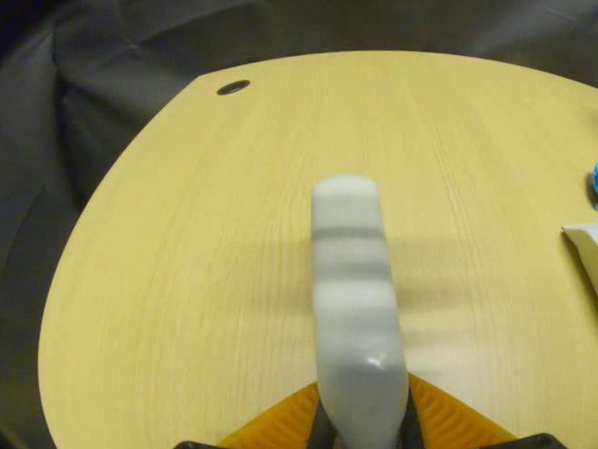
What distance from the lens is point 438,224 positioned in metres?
0.188

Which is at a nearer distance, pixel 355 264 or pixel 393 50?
pixel 355 264

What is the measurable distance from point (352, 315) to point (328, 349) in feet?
0.061

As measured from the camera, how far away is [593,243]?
0.396 feet

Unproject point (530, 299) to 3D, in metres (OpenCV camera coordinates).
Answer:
(0.148, 0.053, 0.136)

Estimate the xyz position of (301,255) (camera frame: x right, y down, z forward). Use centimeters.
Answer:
(0.2, 2.4, 19.4)

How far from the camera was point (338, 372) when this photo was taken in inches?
3.79

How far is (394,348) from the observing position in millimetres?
97

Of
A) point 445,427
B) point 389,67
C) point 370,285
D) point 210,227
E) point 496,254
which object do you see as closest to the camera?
point 445,427

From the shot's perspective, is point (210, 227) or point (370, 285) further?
point (210, 227)

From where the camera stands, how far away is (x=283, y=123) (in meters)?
0.307

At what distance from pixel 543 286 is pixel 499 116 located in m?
0.243

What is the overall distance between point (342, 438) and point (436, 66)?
52.7 centimetres

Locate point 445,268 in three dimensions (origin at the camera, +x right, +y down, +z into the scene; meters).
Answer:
(0.094, 0.032, 0.167)

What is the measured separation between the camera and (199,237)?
226 mm

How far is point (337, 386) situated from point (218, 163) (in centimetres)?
25.6

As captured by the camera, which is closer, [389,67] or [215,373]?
[215,373]

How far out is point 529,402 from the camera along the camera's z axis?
0.095 meters

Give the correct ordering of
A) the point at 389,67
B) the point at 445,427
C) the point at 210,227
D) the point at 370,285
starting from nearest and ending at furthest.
the point at 445,427, the point at 370,285, the point at 210,227, the point at 389,67

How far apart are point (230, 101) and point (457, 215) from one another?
0.356 m

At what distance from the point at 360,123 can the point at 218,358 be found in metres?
0.271

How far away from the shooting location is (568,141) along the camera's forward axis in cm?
21.6

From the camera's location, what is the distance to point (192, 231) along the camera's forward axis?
232 mm
